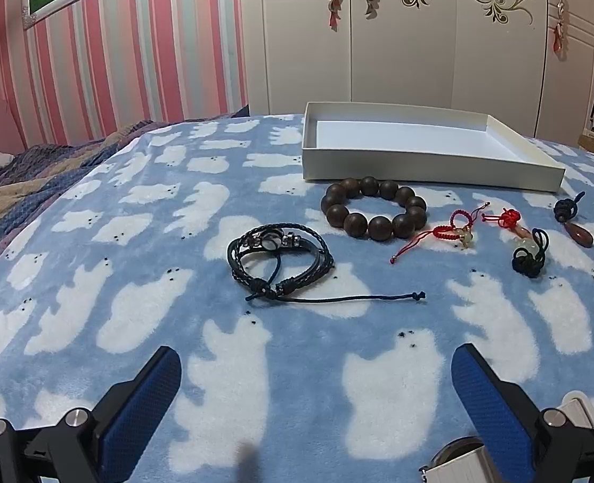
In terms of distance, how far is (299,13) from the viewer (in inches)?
38.75

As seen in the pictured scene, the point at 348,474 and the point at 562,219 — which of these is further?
the point at 562,219

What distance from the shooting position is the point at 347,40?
102.6 cm

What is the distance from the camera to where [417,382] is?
5.91 inches

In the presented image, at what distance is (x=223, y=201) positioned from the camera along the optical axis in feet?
1.032

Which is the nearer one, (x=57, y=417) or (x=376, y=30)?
(x=57, y=417)

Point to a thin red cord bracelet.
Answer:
[442,232]

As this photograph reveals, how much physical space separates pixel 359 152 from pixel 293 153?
11.6 cm

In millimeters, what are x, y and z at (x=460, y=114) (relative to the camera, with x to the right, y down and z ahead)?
(281, -226, 495)

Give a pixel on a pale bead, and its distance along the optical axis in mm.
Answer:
(525, 244), 238 mm

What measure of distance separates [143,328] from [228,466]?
0.105 m

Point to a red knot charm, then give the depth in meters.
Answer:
(509, 219), 0.256 meters

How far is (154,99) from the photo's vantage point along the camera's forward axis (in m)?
1.790

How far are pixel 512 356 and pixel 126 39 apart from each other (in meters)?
2.269

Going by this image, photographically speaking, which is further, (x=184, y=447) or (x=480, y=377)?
(x=184, y=447)

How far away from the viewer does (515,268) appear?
0.213m

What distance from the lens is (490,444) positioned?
0.228ft

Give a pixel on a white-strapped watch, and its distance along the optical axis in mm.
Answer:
[461,482], 89 mm

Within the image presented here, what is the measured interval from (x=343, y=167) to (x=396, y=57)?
980mm

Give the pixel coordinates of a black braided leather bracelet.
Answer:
(279, 258)

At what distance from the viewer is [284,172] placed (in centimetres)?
36.6

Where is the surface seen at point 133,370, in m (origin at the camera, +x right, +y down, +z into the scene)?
(-0.095, 0.072, 0.162)
